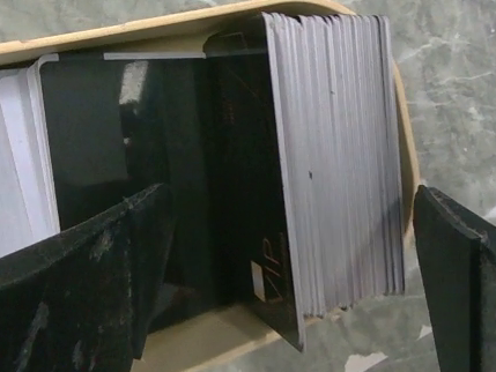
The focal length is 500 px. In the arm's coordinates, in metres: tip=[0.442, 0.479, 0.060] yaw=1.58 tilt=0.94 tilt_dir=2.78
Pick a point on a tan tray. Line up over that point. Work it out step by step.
Tan tray: at (222, 333)
Spot straight below the gripper: (292, 196)
Gap right in the image: about -0.017 m
Gap up in the image: about -0.044 m
Image right, in the arm's axes = (cos(yaw), sin(yaw)) = (cos(1.58), sin(1.58)) = (-0.009, 1.000)
Image up, in the arm's axes = (-sin(yaw), cos(yaw)) = (-1.000, -0.009)
Move = gap right * image right + gap up * image up = -0.017 * (-0.009, 1.000) + (-0.044) * (-1.000, -0.009) = (0.044, -0.017) m
Target = tip + move = (0.442, 0.479) + (0.044, -0.017) = (0.486, 0.462) m
Length of the move = sqrt(0.044^2 + (-0.017)^2) = 0.047 m
Lined up already (within 0.02 m)? 0.047 >= 0.02, so no
